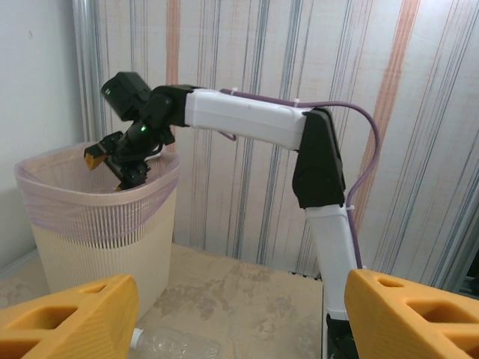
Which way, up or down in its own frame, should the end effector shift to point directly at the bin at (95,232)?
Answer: Down
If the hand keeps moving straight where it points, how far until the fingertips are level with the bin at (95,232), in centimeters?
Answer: 29.7cm
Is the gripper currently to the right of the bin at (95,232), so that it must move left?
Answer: Yes
